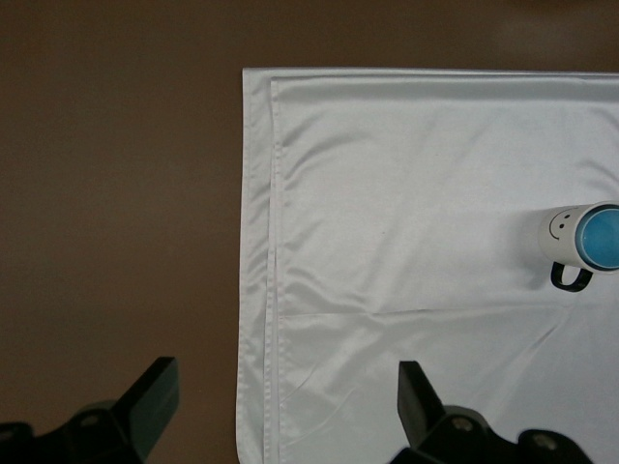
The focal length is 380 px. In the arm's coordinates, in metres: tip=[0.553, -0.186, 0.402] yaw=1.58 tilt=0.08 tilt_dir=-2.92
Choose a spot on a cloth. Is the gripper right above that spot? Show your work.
Cloth: at (400, 188)
Spot straight below the gripper: (310, 274)
Offset right in the picture ≈ 0.137 m
Offset up in the picture ≈ 0.128 m
Picture right, in the arm's axes = (cos(yaw), sin(yaw)) = (cos(1.58), sin(1.58)) = (-0.009, 1.000)
Picture up, in the arm's axes = (-sin(yaw), cos(yaw)) = (-1.000, -0.009)
Move = offset right · picture right + offset up · picture up = 0.137 · (-0.009, 1.000) + 0.128 · (-1.000, -0.009) = (-0.129, 0.136) m
Target = tip + move = (0.553, -0.186) + (-0.129, 0.136) = (0.424, -0.050) m
Length of the move = √((-0.129)² + 0.136²) = 0.187 m
Lined up (within 0.02 m)? 0.187 ≥ 0.02, so no
